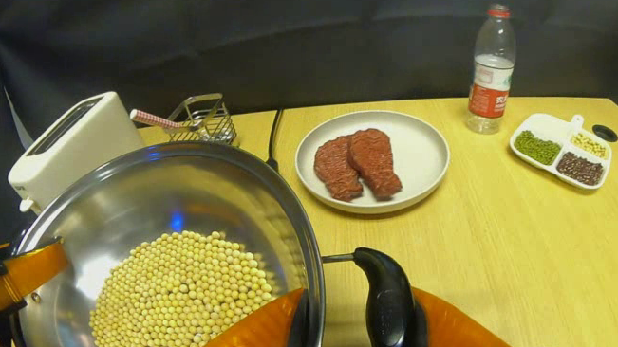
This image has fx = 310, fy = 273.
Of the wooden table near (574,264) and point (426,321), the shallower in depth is point (426,321).
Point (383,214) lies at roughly 348 mm from the camera.
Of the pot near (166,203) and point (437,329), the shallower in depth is point (437,329).
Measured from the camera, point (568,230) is 254 mm away.
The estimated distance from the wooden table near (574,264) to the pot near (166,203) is 420 mm.
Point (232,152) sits 217 mm from the camera.
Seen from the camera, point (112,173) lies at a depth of 238 mm.
